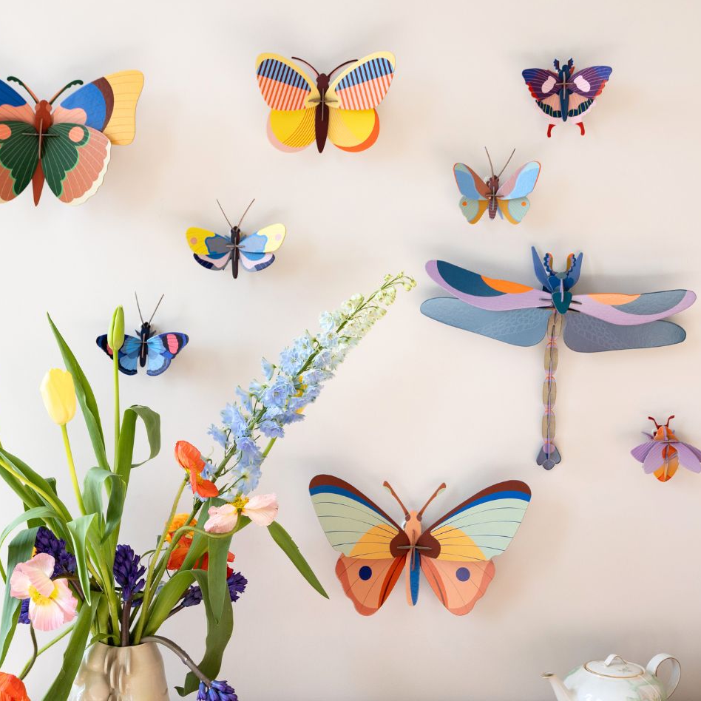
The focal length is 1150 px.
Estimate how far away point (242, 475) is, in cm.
140.2
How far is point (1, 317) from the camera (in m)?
1.563
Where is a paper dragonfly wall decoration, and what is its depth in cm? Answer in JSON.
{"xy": [554, 316], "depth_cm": 161.4}
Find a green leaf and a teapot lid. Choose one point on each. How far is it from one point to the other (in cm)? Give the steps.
Green leaf: pixel (83, 398), depth ≈ 145.7 cm
Teapot lid: pixel (614, 668), depth ≈ 152.1 cm
Gap across the image ≈ 77.8 cm
Depth gap = 152.1 - 145.7 = 6.4 cm
Total distance = √(gap across the image² + depth gap²) = √(77.8² + 6.4²) = 78.1 cm
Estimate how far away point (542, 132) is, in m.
1.645
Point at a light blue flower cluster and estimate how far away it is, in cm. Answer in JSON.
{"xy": [290, 387], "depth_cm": 139.7}
